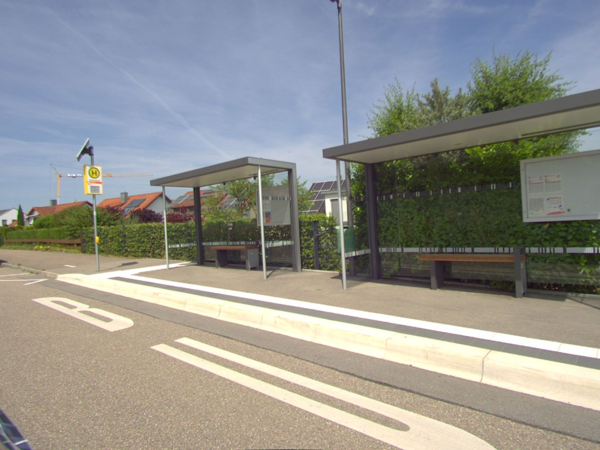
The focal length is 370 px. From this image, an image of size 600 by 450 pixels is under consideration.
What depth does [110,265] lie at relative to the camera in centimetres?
1315

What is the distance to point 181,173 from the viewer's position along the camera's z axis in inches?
375

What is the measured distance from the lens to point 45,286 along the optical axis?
32.0 feet

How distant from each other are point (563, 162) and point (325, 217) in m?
5.30

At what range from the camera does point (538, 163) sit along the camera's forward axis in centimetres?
598

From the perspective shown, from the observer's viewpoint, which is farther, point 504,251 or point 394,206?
point 394,206

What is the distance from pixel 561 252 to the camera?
588 cm

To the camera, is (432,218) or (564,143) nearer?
(564,143)

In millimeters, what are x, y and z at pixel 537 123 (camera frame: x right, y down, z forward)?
(3707, -1545, 5975)

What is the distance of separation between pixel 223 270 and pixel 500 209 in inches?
269

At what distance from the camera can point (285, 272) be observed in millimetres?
9316

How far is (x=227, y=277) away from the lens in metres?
8.84

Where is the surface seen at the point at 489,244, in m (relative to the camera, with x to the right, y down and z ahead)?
(3.22, 0.32, 6.51)

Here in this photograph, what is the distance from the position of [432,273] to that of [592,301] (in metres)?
2.71

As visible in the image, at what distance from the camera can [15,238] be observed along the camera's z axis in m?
27.6

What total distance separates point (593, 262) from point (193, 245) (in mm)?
9669

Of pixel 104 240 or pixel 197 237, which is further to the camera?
pixel 104 240

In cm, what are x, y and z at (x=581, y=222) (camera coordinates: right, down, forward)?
(419, -3, 574)

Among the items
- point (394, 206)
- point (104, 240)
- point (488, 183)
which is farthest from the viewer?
point (104, 240)

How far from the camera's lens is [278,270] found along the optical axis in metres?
9.63

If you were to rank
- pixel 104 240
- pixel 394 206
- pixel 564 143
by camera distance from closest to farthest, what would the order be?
pixel 564 143 → pixel 394 206 → pixel 104 240

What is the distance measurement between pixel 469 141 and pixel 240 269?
6455 mm

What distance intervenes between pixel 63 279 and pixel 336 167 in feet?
29.1
